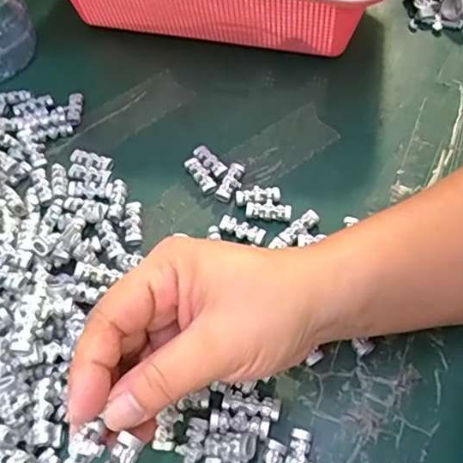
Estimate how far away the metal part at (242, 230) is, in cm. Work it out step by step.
Endpoints: (219, 223), (264, 240)
Actual span ≈ 3.1 cm
Apparent span = √((264 − 219)² + (240 − 223)²) = 48 px
Focal length ≈ 530 px
Distance from the camera = focal length × actual span ÷ apparent span = 530 × 3.1 ÷ 48 = 34.2 cm
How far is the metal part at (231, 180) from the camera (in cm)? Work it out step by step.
Endpoints: (242, 165), (220, 201)
Actual span ≈ 2.9 cm
Apparent span = √((242 − 220)² + (201 − 165)²) = 42 px
Distance from the camera = focal length × actual span ÷ apparent span = 530 × 2.9 ÷ 42 = 36.6 cm
